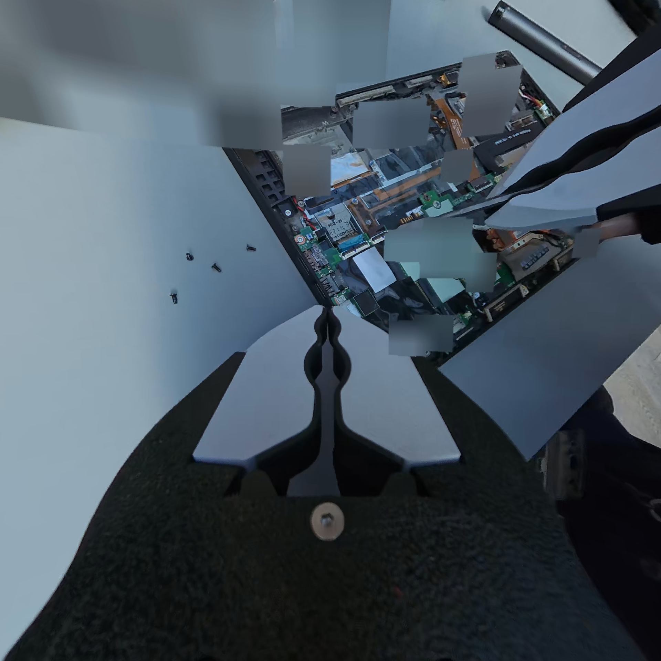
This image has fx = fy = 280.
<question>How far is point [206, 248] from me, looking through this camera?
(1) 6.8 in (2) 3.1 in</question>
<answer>(1)</answer>
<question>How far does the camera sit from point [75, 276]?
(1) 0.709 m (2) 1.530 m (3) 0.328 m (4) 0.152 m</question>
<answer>(4)</answer>
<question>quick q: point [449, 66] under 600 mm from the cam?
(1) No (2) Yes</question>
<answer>(2)</answer>
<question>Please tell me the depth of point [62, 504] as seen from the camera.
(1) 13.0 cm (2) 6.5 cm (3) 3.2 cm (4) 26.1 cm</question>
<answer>(1)</answer>
